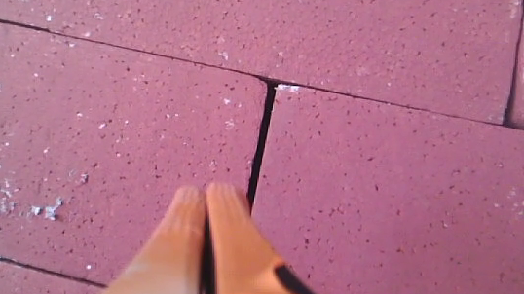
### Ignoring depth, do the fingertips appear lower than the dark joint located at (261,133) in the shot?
yes

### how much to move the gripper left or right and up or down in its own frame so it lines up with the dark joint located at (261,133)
right 1.1 in; down 1.3 in

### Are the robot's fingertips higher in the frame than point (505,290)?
yes

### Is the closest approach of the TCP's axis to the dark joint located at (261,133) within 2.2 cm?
no

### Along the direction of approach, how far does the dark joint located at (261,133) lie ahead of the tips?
4.8 in

